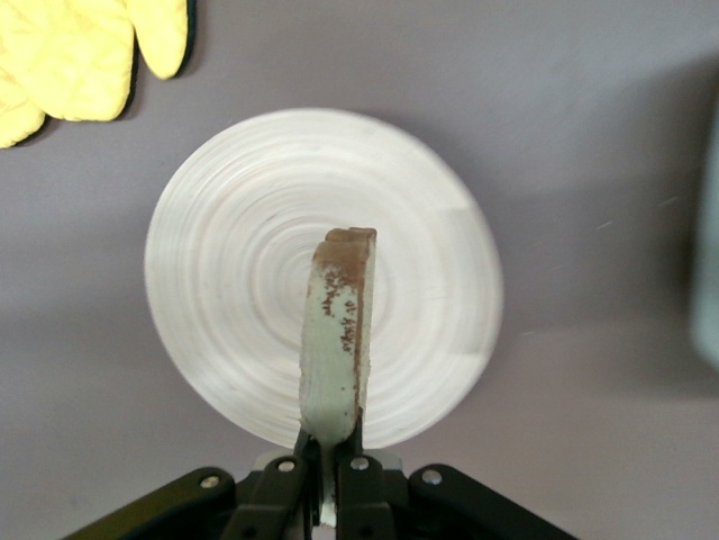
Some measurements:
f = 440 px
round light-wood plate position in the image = <226, 249>
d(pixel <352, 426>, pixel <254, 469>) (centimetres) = 3.1
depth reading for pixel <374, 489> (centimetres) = 10.5
